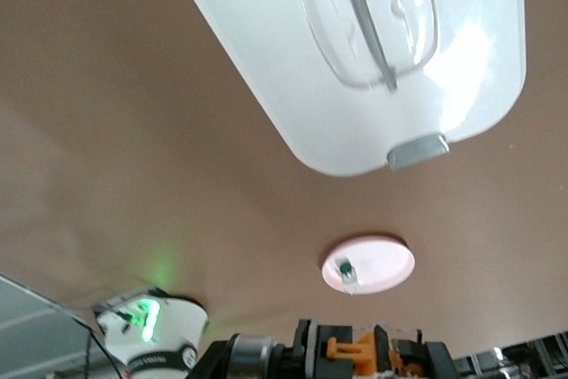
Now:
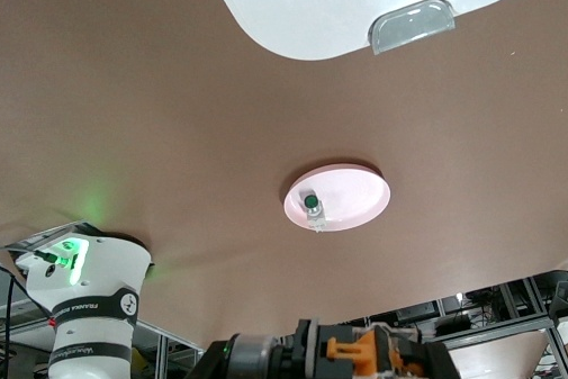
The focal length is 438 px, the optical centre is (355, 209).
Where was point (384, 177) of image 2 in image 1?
[408, 246]
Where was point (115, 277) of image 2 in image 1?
[179, 334]
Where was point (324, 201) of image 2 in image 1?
[357, 268]
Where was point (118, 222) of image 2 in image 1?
[182, 286]
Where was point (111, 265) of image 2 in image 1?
[176, 324]
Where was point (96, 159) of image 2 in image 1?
[172, 236]
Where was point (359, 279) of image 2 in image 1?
hidden
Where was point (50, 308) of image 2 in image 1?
[125, 361]
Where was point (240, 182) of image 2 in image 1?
[285, 253]
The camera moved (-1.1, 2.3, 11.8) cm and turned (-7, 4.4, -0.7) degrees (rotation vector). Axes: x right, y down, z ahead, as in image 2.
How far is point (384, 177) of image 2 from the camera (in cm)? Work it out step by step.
Same point in image 1: (408, 246)
Lens distortion: small
Without the rotation = (408, 246) rotated by (7, -4.4, 0.7) degrees = (374, 193)
Disparity in y = 193 - 177 = 16 px
Pixels from centre = 193 - 209 = -16 px
Depth = (focal length × move down - pixels from centre × move ahead) / disparity = (438 × 2.3 - (-16) × 11.8) / 16 = (1007.4 - (-188.8)) / 16 = 1196.2 / 16 = 74.8 cm
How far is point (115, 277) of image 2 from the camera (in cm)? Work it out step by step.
Same point in image 1: (179, 334)
Lens distortion: small
Without the rotation = (179, 334) rotated by (7, -4.4, 0.7) degrees = (143, 279)
Disparity in x = 143 - 115 = 28 px
Pixels from centre = 143 - 355 = -212 px
Depth = (focal length × move right - pixels from centre × move ahead) / disparity = (438 × (-1.1) - (-212) × 11.8) / 28 = (-481.8 - (-2501.6)) / 28 = 2019.8 / 28 = 72.1 cm
